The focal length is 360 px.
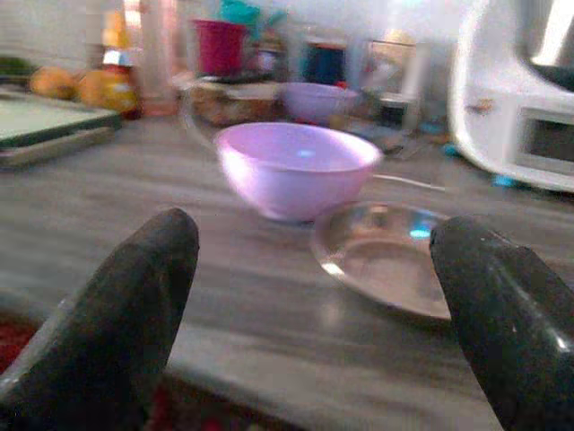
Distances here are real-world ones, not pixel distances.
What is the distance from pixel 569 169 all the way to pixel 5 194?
62.8cm

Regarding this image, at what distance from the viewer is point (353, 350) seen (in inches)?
7.98

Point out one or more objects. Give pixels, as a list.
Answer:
- bowl [295, 169]

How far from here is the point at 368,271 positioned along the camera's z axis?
0.257m

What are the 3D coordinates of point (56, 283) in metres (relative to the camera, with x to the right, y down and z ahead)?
(-0.152, 0.048, 0.237)

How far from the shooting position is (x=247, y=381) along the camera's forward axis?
18.2 cm

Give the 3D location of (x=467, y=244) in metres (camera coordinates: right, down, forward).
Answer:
(0.041, 0.008, 0.082)

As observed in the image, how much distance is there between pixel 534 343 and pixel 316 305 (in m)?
0.180

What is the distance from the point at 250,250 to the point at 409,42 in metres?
0.533

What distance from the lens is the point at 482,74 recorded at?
46.5cm

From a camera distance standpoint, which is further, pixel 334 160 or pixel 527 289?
pixel 334 160

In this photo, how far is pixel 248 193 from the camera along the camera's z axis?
303 millimetres

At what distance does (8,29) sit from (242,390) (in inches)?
42.79

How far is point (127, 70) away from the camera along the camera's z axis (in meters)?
0.602

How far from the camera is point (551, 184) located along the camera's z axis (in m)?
0.448

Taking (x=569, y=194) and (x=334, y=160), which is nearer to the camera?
(x=334, y=160)

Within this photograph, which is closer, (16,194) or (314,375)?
(314,375)

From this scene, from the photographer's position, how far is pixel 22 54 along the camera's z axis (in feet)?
2.921
